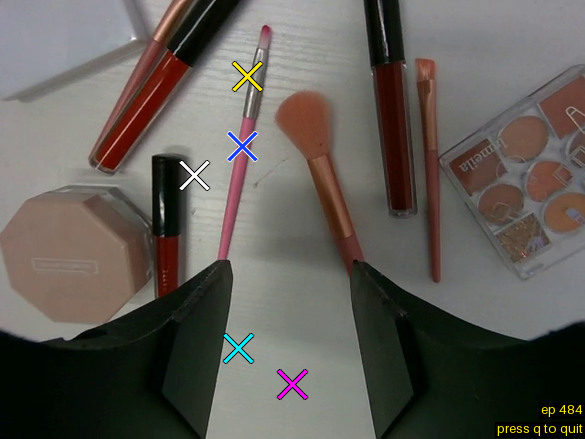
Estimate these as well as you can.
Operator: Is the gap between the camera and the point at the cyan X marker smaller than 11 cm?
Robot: no
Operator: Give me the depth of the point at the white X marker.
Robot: roughly 17.3 cm
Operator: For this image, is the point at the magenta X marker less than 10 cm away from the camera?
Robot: no
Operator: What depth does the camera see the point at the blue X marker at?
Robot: roughly 16.5 cm
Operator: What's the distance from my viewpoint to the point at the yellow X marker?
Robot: roughly 15.7 cm
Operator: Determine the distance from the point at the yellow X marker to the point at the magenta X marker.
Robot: roughly 16.8 cm
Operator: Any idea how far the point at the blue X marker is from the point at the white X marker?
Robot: roughly 2.8 cm
